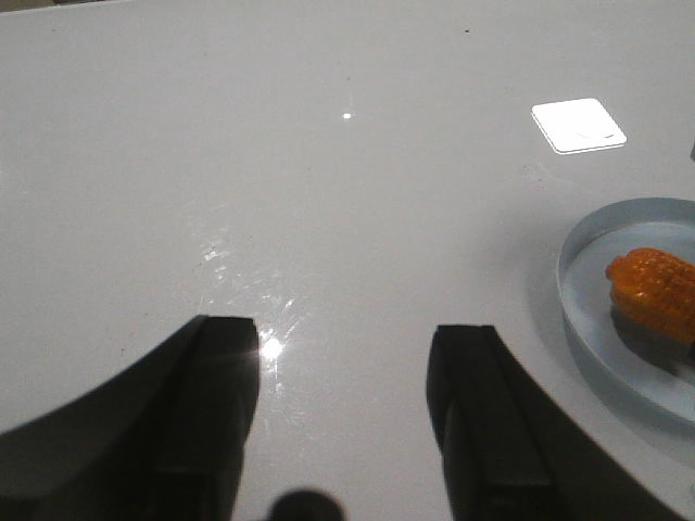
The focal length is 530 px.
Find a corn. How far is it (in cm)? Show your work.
Pixel: (653, 290)
Edges: (650, 248), (650, 327)
Size in the image = 327 - 248 = 79 px
Real size: about 5.1 cm
Distance from the camera = focal length * real size / size in the image = 530 * 5.1 / 79 = 34.2 cm
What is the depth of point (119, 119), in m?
0.534
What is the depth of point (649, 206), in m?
0.414
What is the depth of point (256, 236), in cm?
42.5
